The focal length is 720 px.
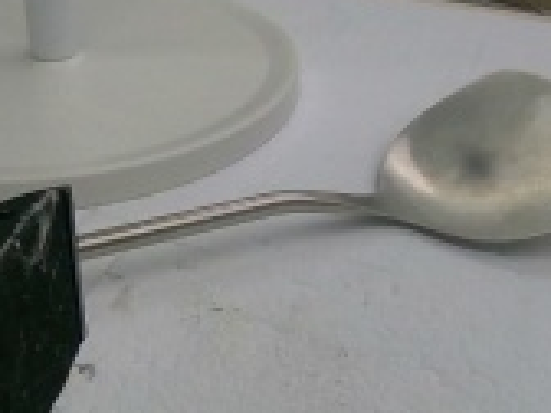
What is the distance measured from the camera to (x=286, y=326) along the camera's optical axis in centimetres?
18.5

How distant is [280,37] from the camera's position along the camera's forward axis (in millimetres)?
323

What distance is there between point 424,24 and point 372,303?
23.0 cm

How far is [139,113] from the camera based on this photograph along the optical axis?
257mm

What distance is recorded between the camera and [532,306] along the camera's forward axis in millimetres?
195

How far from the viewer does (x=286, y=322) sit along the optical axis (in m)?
0.186

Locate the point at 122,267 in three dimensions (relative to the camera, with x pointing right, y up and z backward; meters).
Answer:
(-0.043, -0.017, -0.202)

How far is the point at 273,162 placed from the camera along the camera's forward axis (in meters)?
0.254

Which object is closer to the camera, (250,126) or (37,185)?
(37,185)

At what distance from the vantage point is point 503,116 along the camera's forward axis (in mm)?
248

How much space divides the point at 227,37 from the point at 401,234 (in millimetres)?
144

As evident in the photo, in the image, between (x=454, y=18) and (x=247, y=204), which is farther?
(x=454, y=18)

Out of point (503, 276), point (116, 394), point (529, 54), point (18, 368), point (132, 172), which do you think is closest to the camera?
point (18, 368)

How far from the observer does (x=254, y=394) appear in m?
0.166

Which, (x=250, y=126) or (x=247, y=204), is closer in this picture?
(x=247, y=204)

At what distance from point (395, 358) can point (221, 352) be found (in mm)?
43

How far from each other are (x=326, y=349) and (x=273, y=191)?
6.0 centimetres

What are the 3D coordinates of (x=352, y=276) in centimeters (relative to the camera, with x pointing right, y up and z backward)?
(2.2, -2.0, -20.3)

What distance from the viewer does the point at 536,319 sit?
191 mm

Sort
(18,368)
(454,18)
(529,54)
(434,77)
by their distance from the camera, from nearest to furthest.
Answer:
(18,368) < (434,77) < (529,54) < (454,18)

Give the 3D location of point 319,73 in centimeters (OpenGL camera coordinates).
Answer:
(2.0, 6.0, -32.2)

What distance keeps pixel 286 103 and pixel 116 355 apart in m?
0.135

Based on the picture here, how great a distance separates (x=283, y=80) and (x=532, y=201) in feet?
0.362
